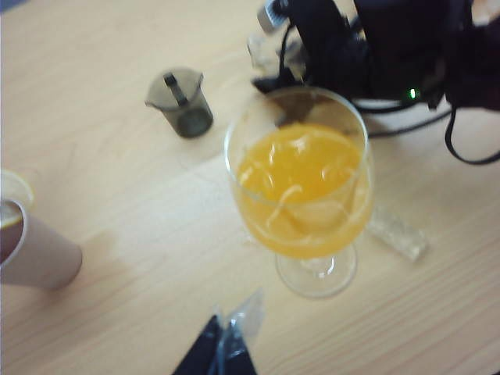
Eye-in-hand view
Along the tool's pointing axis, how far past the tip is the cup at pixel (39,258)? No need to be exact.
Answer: About 0.18 metres, forward only.
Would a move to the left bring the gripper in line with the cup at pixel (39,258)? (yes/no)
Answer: yes
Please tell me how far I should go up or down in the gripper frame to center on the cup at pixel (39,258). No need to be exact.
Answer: Move the gripper 0.13 metres down.
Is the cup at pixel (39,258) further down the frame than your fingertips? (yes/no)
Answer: No.
